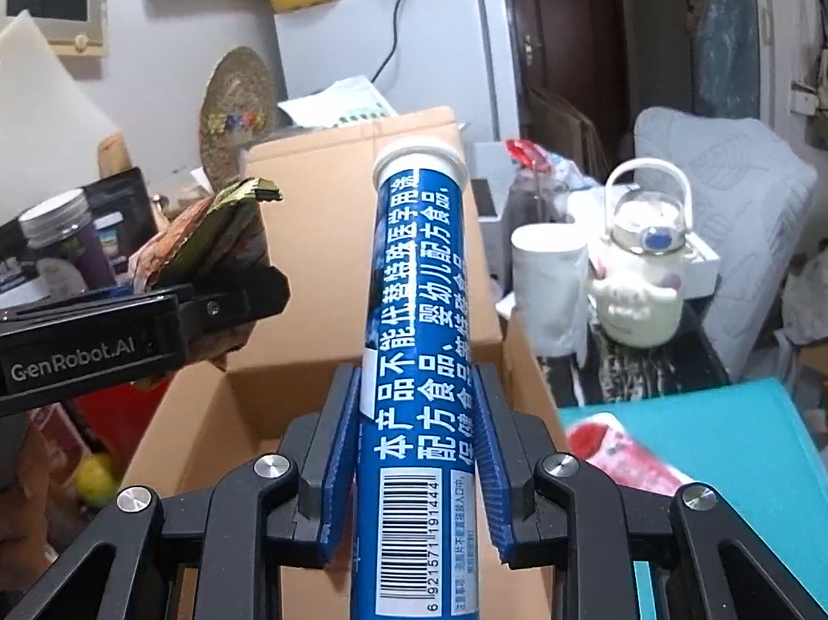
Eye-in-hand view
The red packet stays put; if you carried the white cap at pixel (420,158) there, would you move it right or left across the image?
Right.

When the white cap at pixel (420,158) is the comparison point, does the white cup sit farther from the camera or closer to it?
Farther.

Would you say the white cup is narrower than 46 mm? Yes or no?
No.

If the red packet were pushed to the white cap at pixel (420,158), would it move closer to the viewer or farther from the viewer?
Closer.

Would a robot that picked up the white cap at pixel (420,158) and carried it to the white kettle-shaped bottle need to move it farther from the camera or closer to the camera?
Farther.

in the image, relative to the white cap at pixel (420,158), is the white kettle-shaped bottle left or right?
Right.

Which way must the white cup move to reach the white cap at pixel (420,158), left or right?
Left.

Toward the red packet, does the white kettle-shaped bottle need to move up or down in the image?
Down.

